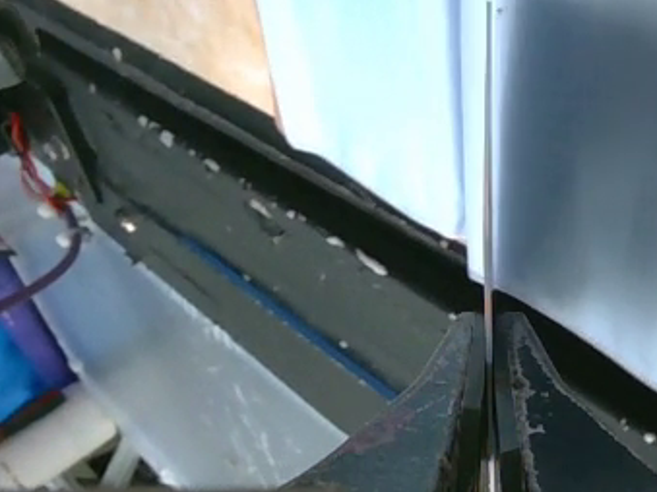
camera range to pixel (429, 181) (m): 0.19
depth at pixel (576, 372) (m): 0.21
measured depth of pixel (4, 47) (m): 0.23
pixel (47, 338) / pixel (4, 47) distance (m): 0.82
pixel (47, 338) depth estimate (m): 1.00
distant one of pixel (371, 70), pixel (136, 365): pixel (136, 365)
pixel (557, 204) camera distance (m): 0.16
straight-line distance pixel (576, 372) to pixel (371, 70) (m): 0.09
